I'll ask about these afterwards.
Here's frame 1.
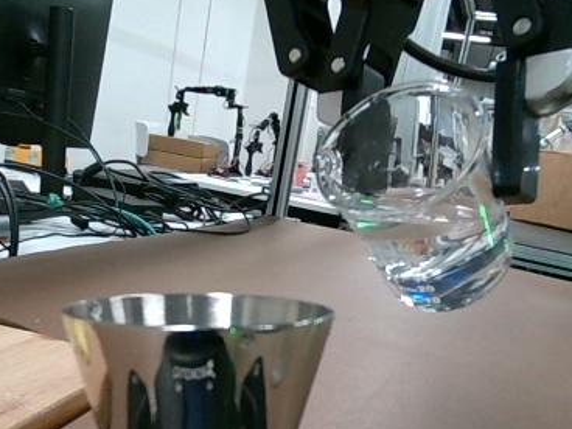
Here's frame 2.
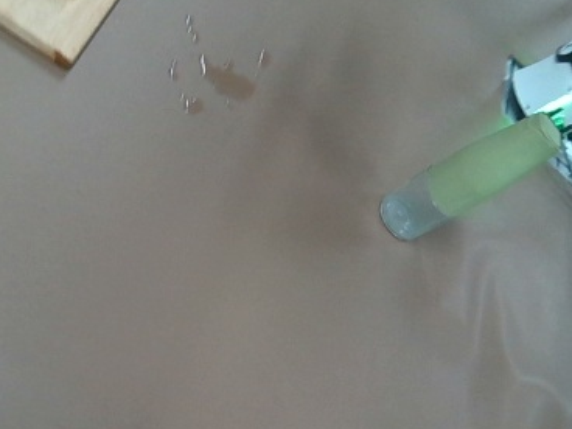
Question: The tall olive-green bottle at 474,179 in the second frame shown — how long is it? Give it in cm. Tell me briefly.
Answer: Around 23.4 cm, longest side.

